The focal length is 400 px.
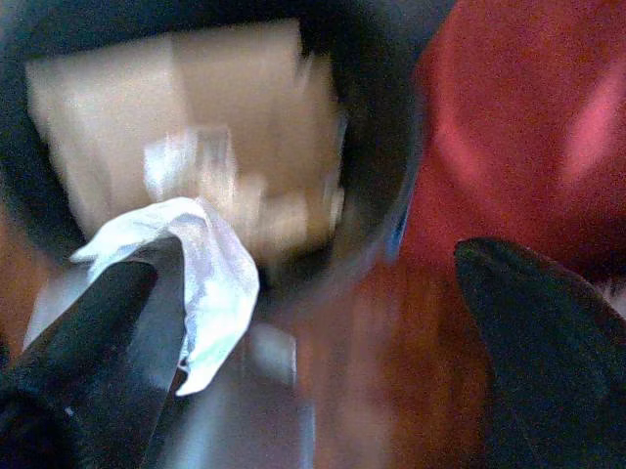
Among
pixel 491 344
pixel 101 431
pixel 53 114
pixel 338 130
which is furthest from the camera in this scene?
pixel 338 130

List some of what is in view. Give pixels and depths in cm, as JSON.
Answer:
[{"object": "crumpled white tissue", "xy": [212, 274], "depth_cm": 10.4}]

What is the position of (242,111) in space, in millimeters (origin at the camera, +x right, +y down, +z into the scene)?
(-64, -112, 366)

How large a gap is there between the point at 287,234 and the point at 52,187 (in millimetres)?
198

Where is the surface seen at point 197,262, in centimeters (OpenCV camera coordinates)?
(-2.9, 0.7, 9.9)

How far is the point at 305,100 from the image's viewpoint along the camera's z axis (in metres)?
0.376

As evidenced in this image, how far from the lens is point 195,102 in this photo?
0.353 metres

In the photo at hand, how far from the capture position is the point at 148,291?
0.072 meters

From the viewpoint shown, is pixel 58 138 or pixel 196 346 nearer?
pixel 196 346

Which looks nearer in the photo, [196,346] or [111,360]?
[111,360]

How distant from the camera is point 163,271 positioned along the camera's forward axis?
0.079m

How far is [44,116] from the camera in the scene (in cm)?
31.5

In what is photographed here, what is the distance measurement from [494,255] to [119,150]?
35.2 centimetres

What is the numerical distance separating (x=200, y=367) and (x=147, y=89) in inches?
11.99

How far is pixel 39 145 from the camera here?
0.311m

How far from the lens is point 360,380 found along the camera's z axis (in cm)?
55.9

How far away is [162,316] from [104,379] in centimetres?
2.0

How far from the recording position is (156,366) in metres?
0.077
